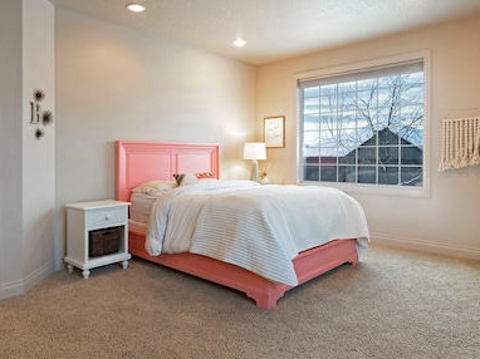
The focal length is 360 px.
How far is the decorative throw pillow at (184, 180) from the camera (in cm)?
421.9
